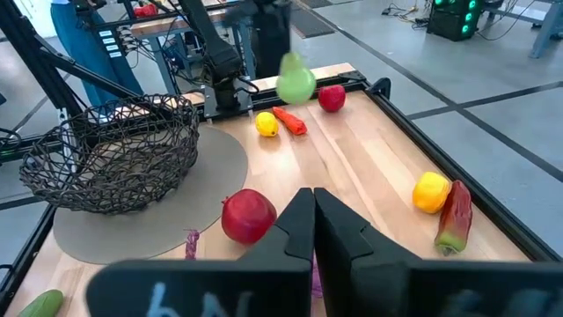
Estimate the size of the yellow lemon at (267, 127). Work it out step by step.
Real size ≈ 5.8 cm
Edge pixels: (264, 111), (269, 136)
Size in the image = √((269 − 264)² + (136 − 111)²) = 25 px
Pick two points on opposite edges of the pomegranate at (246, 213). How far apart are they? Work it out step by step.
Real size ≈ 7.6 cm
Edge pixels: (227, 236), (263, 195)
Size in the image = √((263 − 227)² + (236 − 195)²) = 55 px
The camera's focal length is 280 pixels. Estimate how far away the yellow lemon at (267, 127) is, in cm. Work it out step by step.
Distance = focal length × real size / size in the image = 280 × 5.8 / 25 = 65.0 cm
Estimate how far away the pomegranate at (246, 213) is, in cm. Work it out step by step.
Distance = focal length × real size / size in the image = 280 × 7.6 / 55 = 38.7 cm
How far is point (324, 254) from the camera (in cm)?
8.5
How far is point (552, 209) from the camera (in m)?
1.39
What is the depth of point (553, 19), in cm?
256.2
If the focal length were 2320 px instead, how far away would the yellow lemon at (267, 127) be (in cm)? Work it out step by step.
Distance = focal length × real size / size in the image = 2320 × 5.8 / 25 = 538.2 cm
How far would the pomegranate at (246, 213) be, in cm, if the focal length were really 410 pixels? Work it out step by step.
Distance = focal length × real size / size in the image = 410 × 7.6 / 55 = 56.7 cm
